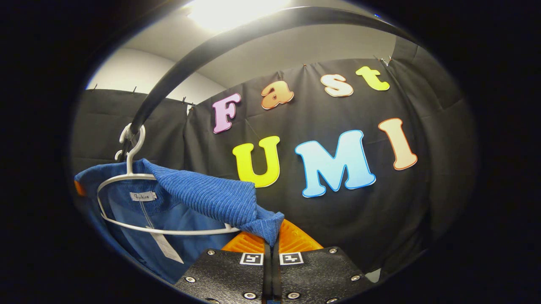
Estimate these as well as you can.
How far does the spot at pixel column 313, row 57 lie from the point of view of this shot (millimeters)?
Around 1897mm.
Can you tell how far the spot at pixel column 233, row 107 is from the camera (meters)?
Roughly 1.001m.
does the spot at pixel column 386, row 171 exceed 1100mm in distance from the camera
No.
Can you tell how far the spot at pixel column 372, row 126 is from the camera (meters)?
Estimated at 0.615m.
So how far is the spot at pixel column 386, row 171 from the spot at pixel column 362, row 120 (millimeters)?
Estimated: 358mm.
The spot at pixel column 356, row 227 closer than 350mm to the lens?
No.
